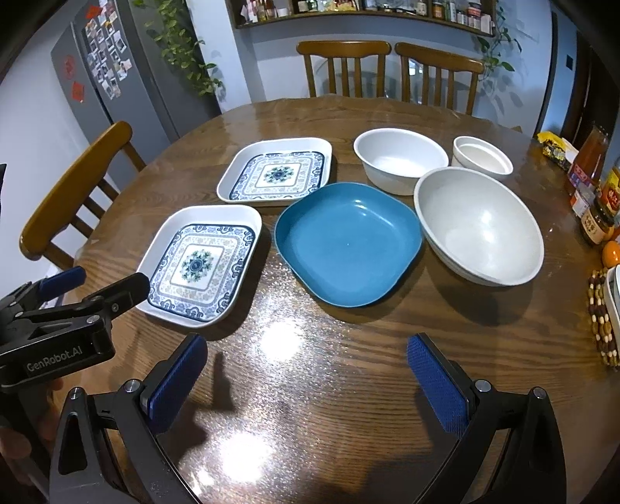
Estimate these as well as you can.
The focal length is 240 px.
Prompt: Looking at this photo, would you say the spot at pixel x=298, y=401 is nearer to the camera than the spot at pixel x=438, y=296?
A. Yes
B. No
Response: A.

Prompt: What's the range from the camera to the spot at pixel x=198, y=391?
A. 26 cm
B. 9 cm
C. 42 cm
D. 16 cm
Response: D.

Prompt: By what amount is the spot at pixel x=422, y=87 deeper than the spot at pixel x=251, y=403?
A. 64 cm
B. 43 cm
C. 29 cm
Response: A.

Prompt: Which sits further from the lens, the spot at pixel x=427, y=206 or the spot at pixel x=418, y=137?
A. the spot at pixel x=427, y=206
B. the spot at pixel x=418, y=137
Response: B.

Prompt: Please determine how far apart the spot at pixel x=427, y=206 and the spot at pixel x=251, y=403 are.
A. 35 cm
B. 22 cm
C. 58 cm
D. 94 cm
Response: B.

